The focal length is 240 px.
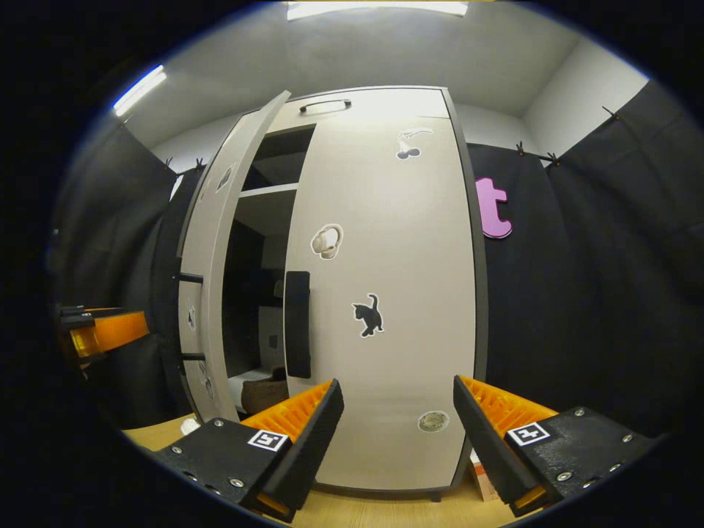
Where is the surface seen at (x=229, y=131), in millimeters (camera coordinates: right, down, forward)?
(-318, -358, 417)

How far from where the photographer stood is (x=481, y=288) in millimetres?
266

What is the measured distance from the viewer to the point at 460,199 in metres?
0.294

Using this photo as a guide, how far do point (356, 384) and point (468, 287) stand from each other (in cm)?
21.1

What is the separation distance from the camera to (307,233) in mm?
326

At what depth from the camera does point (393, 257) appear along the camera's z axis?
0.972 ft

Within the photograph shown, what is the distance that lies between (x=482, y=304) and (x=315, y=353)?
0.769ft

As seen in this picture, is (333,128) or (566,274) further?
(566,274)

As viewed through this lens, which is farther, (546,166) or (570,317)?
(546,166)

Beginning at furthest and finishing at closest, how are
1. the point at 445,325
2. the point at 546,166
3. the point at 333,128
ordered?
the point at 546,166
the point at 333,128
the point at 445,325

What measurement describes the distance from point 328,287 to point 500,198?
740mm

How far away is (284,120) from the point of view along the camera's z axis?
0.405 meters

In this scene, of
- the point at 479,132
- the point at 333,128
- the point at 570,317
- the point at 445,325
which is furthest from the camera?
the point at 479,132

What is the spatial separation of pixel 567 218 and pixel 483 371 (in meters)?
0.807

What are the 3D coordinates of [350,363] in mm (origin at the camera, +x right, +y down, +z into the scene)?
(-7, 147, 280)

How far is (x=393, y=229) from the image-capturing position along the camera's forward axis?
30.3 cm

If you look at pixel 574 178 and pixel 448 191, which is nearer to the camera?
pixel 448 191

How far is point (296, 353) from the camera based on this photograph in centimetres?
26.9

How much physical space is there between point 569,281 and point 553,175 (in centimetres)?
55.1

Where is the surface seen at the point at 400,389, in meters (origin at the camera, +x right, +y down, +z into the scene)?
(0.057, 0.187, 0.261)

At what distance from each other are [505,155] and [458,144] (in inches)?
27.41

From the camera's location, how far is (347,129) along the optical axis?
0.360 metres

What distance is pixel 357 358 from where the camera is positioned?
28.0cm
